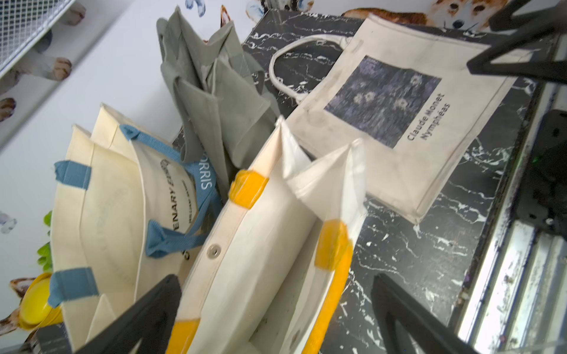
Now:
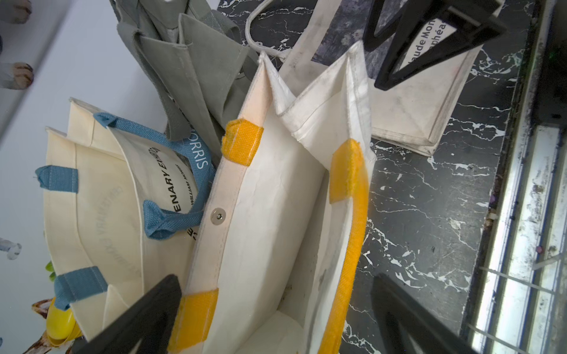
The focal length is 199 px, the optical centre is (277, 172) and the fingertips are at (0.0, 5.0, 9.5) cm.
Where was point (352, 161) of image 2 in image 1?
[337, 241]
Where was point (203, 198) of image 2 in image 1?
[201, 219]
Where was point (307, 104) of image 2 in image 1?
[310, 174]
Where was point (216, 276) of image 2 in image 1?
[200, 307]
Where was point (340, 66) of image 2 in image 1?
[343, 152]
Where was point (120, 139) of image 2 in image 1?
[137, 150]
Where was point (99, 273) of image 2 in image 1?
[92, 274]
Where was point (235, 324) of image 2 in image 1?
[209, 352]
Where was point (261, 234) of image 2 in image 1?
[249, 271]
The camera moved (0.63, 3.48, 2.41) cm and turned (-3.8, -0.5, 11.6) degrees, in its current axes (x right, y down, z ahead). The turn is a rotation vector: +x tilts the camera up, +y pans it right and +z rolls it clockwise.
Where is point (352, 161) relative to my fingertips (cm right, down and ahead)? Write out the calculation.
In image 1: (337, 241)
Lens distortion: small, but non-square pixels can throw off triangulation
Depth by eye ≈ 13.0 cm
Right of the camera = (x - centre x) * depth / focal length = (352 - 277) * 13.0 / 199 = 4.9 cm
Down from the camera = (y - centre y) * depth / focal length = (161 - 172) * 13.0 / 199 = -0.7 cm
From the fingertips = (right, down, depth) - fingertips = (4.9, -0.7, 13.0) - (0.0, 5.0, 9.5) = (4.9, -5.7, 3.5) cm
Would closing now pinch that exact spot? no
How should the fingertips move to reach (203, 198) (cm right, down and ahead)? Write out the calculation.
In image 1: (201, 219)
Lens distortion: small
Corrected for the turn = (201, 219) rotated by (3.8, 0.5, -11.6) degrees = (214, 219)
Shift in y = 219 - 198 = 21 px
Pixels from centre = 219 - 172 = 47 px
Depth = (focal length * move down - pixels from centre * move ahead) / shift = (199 * 3.48 - 47 * 2.41) / 21 = (692.52 - 113.27) / 21 = 579.25 / 21 = 27.6 cm
Right of the camera ≈ -10.4 cm
Down from the camera ≈ 3.3 cm
From the fingertips = (right, down, depth) - fingertips = (-10.4, 3.3, 27.6) - (0.0, 5.0, 9.5) = (-10.4, -1.7, 18.1) cm
Would closing now pinch that exact spot? no
